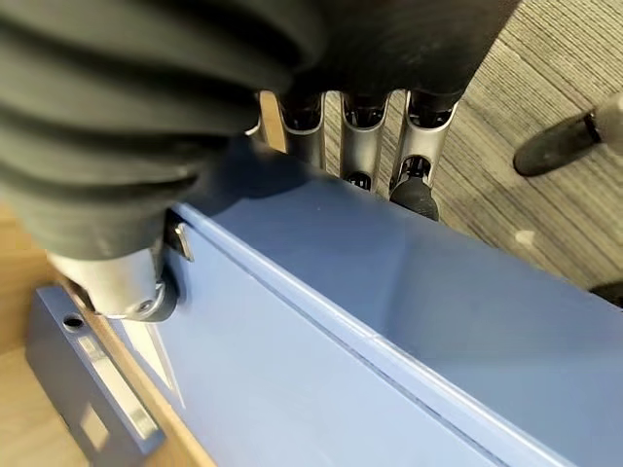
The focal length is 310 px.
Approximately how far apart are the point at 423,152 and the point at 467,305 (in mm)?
77

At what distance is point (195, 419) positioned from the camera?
19.9 cm

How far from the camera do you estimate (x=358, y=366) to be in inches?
2.57

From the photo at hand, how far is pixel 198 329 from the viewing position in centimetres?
12.0

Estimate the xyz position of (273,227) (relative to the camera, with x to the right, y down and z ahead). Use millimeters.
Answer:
(-6, -6, 82)

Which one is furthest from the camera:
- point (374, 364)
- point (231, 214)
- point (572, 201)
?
point (572, 201)

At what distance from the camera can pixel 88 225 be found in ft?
0.236

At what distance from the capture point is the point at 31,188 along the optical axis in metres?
0.061

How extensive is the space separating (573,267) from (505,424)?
2.271 feet

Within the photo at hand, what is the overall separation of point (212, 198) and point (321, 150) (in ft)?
0.241

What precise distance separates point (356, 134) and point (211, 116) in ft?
0.293

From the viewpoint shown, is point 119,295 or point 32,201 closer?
point 32,201

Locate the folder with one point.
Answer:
(340, 341)

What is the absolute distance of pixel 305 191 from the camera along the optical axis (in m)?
0.098

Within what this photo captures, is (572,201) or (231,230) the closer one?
(231,230)

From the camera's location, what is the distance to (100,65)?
47mm

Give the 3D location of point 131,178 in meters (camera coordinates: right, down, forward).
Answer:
(-0.034, -0.015, 0.065)

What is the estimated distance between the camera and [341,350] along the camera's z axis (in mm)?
67
